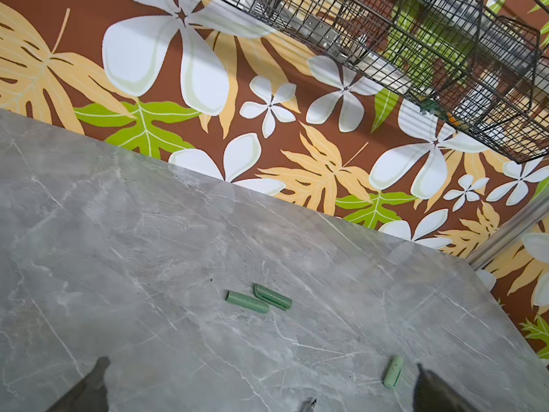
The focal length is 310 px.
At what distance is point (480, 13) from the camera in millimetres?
450

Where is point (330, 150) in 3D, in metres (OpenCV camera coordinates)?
(0.105, -0.096, 0.599)

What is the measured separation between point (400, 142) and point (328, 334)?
1.217 feet

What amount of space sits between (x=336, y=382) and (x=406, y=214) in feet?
1.510

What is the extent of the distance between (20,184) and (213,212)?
0.257m

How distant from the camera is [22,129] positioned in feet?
1.432

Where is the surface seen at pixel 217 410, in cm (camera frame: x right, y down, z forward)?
(-5.6, 18.8, 29.8)

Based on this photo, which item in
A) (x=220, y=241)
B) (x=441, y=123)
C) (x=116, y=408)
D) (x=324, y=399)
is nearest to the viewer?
(x=116, y=408)

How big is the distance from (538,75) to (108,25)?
66.7 cm

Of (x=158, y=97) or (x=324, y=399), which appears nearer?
(x=324, y=399)

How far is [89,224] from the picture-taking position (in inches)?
14.90

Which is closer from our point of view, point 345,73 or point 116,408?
point 116,408

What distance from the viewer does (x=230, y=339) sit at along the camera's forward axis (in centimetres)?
35.9

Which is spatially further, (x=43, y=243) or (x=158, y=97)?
(x=158, y=97)

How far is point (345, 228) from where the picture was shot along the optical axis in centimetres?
68.0

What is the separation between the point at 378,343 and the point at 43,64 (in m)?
0.615

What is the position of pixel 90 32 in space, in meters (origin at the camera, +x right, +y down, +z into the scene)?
(-0.250, -0.219, 0.414)

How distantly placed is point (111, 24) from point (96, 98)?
105 millimetres

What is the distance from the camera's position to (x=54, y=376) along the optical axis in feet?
0.834

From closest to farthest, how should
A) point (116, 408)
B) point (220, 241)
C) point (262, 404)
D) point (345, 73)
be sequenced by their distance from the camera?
point (116, 408)
point (262, 404)
point (220, 241)
point (345, 73)

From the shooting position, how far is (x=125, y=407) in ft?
0.863

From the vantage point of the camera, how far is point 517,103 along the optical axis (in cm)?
58.4

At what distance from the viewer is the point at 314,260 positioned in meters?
0.548
